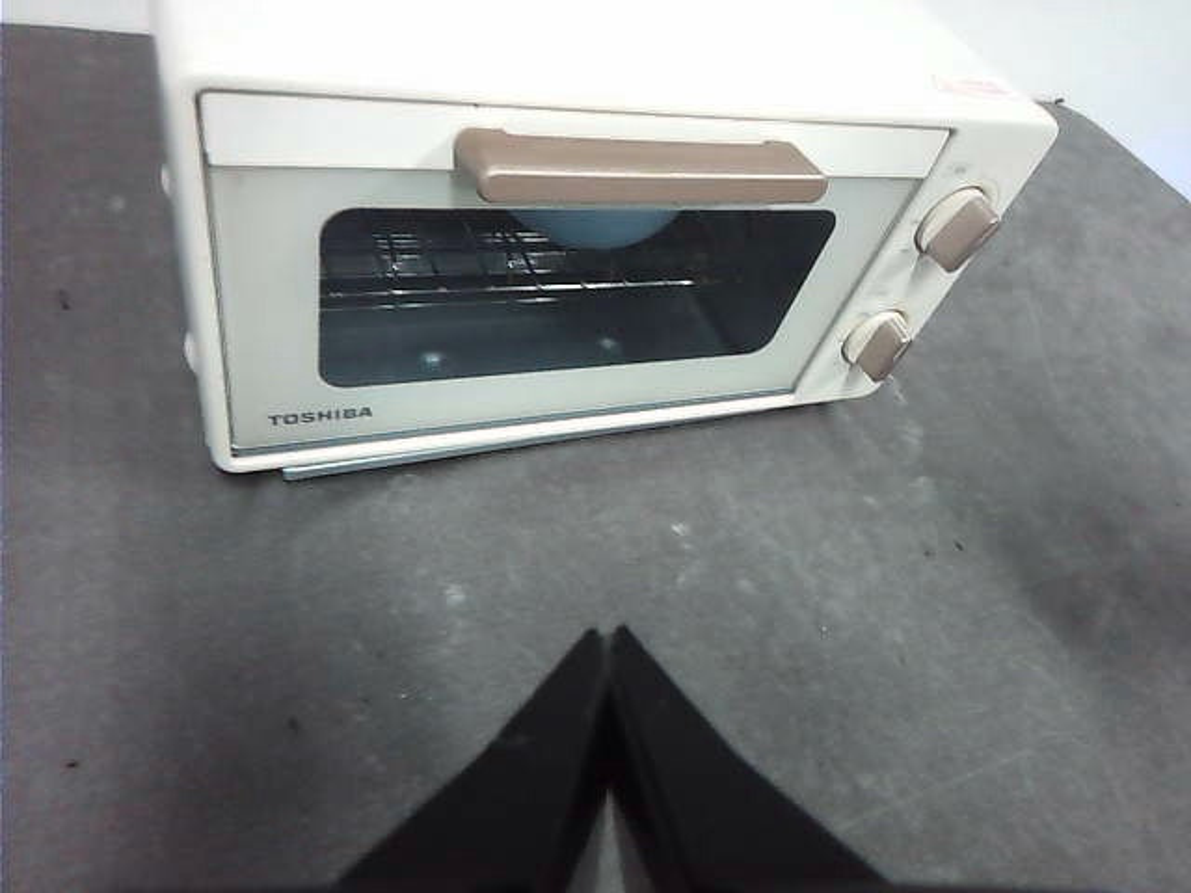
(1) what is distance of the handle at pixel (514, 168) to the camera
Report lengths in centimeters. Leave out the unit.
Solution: 26.0
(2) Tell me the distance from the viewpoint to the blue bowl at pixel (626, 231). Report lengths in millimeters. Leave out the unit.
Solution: 339
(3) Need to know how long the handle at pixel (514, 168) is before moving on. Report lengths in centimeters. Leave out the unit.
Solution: 13.5
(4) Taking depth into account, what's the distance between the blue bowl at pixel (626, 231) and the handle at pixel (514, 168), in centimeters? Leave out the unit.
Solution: 8.7
